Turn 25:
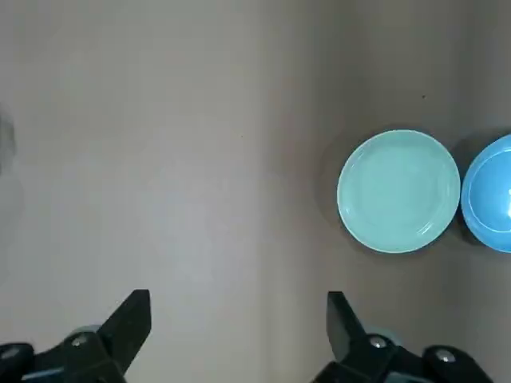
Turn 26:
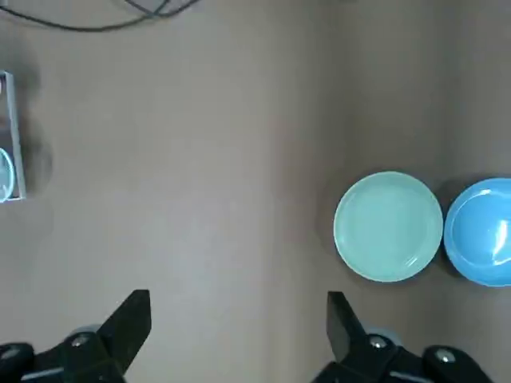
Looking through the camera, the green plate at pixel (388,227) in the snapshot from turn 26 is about 57.4 cm away.
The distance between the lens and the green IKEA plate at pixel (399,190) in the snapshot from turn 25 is 51.0 cm.
